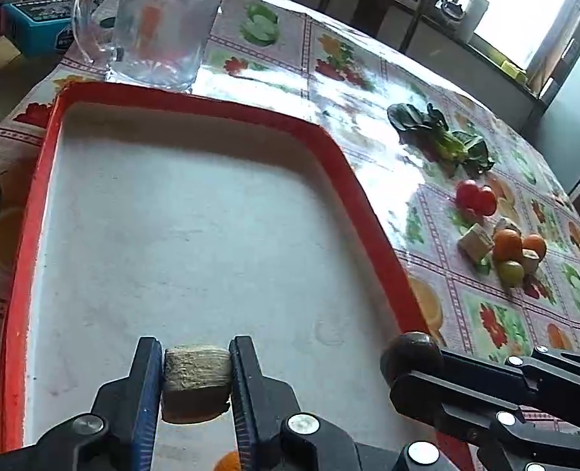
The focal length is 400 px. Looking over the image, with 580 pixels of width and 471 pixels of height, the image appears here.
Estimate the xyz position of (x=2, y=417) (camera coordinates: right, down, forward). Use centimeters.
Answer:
(-8.8, 6.0, 9.2)

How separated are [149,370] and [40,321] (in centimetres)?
8.6

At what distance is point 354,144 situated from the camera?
39.8 centimetres

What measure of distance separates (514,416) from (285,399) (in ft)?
0.304

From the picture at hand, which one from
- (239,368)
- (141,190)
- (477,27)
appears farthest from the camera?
(477,27)

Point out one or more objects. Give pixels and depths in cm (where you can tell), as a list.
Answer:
- glass mug (162, 11)
- red-rimmed white tray (368, 217): 26.9 cm
- dark round fruit (410, 349): 15.3 cm

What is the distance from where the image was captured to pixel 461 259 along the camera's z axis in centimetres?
34.9

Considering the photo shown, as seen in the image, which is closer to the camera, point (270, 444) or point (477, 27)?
point (270, 444)

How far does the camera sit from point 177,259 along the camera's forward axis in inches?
8.05

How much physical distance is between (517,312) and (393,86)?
0.342 metres

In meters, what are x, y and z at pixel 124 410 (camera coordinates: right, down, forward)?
(-0.036, 0.040, 0.078)

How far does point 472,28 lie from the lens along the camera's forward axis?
1.529 metres

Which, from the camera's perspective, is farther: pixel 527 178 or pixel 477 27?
pixel 477 27

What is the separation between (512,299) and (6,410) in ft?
1.345

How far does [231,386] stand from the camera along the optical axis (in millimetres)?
105

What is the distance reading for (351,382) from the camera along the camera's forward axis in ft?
0.663

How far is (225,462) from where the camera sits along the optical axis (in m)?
0.124

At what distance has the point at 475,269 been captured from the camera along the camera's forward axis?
1.153ft
